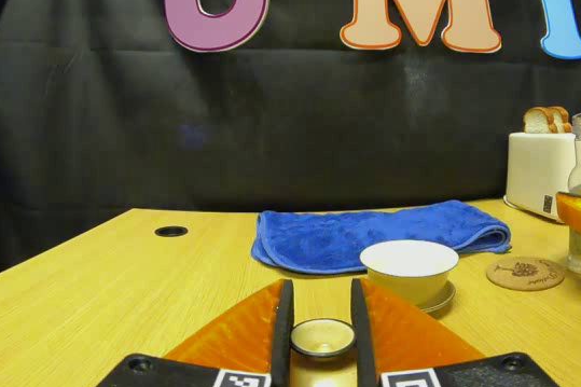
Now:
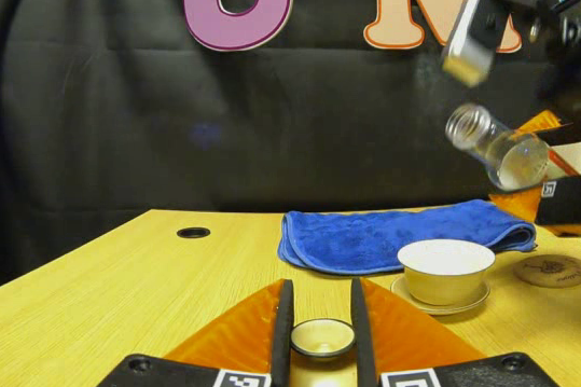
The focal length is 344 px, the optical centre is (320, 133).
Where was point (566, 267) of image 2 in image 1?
[539, 270]
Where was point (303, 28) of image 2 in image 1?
[280, 29]
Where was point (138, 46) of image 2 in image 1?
[120, 47]
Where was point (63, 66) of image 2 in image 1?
[46, 67]
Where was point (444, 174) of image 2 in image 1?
[417, 174]
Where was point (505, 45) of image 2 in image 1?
[483, 46]
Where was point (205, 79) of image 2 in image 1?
[184, 79]
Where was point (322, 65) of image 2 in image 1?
[299, 65]
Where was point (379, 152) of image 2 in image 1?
[356, 152]
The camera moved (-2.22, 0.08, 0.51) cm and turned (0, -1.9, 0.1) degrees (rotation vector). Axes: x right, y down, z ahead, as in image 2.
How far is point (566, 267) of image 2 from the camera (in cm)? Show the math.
Same point in image 1: (539, 270)
Lens distortion: too large to triangulate
Estimated depth ≈ 28.4 cm
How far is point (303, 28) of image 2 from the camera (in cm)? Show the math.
Same point in image 1: (280, 29)
Lens distortion: too large to triangulate
Estimated depth ≈ 58.7 cm
